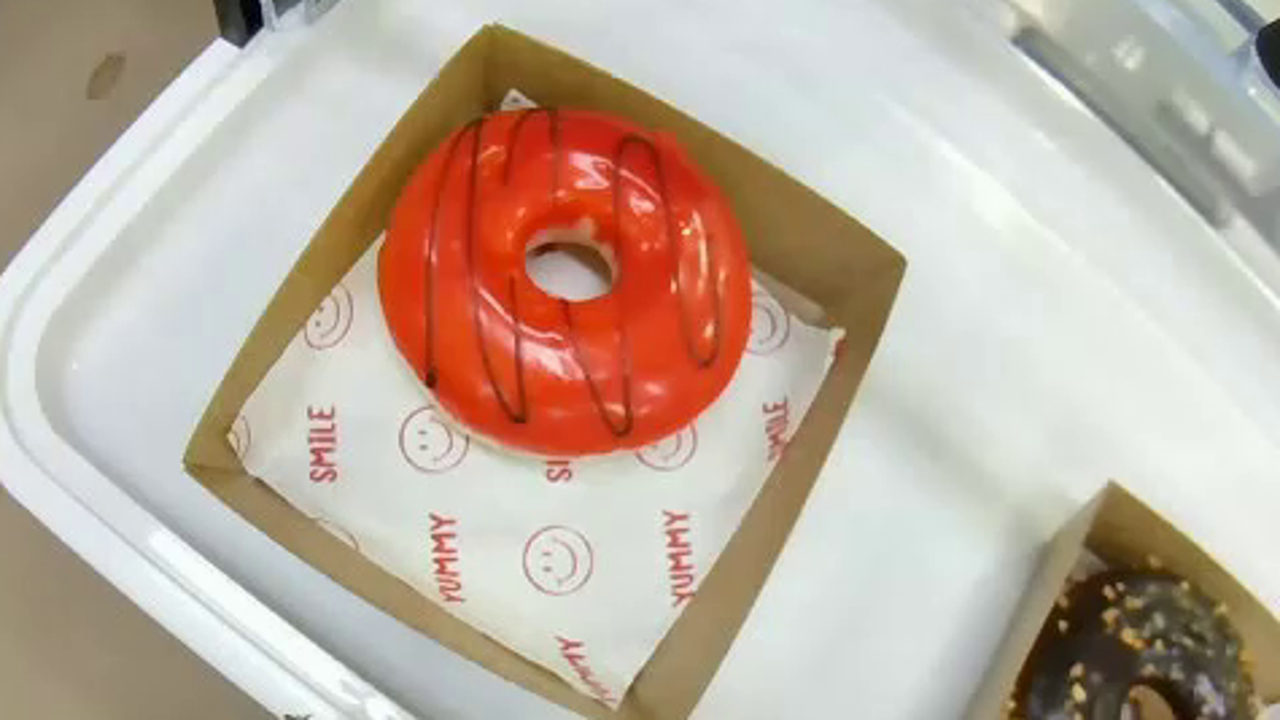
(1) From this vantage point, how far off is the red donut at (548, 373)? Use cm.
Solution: Roughly 22.0 centimeters from the viewpoint.
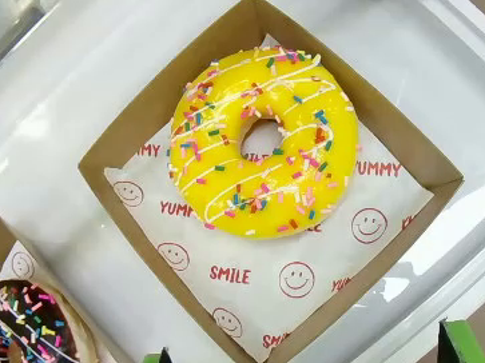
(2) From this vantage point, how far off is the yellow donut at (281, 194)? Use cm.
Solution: Roughly 21.2 centimeters from the viewpoint.
